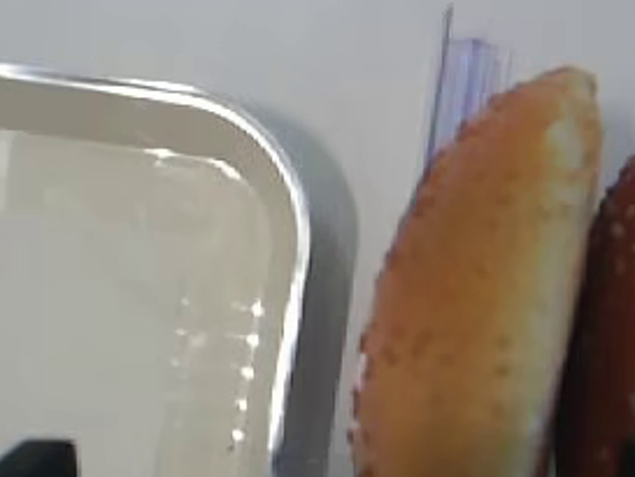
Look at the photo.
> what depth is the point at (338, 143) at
Around 247 mm
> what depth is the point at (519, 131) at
Around 158 mm
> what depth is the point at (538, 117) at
Around 159 mm
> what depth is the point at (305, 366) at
Around 241 mm
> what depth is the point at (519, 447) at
Around 140 mm
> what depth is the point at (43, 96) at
Around 233 mm
